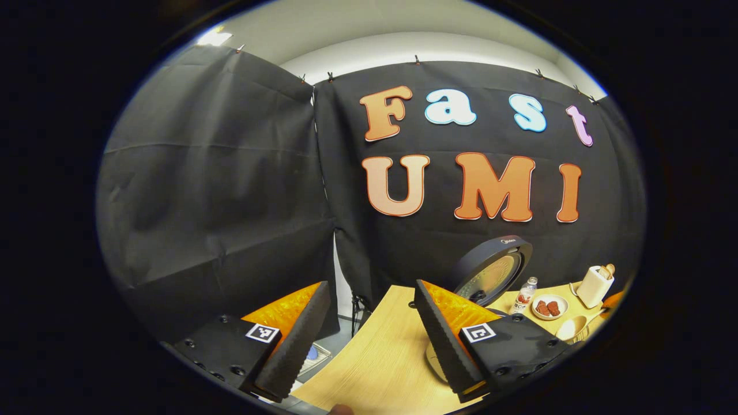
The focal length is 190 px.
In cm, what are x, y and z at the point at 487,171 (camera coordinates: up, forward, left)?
(17.7, 62.2, -48.1)

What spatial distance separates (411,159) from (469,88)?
52.5cm

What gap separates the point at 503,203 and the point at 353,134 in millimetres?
811

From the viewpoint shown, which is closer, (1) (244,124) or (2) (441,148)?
(1) (244,124)

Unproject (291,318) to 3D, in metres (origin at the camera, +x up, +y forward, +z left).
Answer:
(-0.074, 0.086, 0.047)

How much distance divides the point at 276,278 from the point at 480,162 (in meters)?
0.96

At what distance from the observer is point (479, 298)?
299 mm

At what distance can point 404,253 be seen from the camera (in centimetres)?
89.3

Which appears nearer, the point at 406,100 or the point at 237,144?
the point at 237,144

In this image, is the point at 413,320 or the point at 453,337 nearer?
the point at 453,337

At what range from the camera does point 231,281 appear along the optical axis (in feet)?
1.39

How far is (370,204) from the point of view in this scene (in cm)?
94.8

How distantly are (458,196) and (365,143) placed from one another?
524mm

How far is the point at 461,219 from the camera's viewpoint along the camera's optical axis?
71.5 centimetres

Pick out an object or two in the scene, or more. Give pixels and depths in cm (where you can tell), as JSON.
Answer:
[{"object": "rice cooker", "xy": [490, 274], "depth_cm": 27.9}, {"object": "wooden table", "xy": [380, 357]}]

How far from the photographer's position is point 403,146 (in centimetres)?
77.4

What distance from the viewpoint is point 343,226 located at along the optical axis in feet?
3.35

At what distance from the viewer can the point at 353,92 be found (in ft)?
2.76
